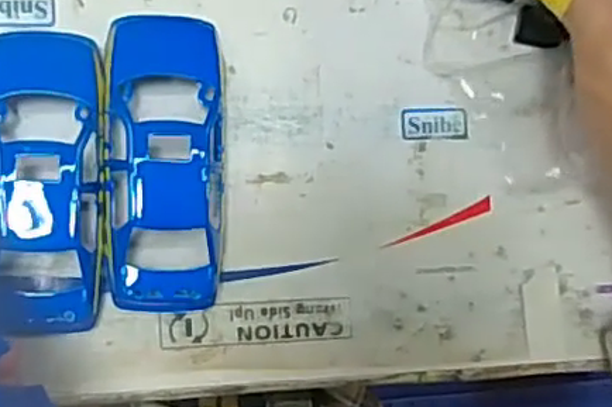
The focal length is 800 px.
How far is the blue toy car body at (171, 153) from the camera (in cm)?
34.9
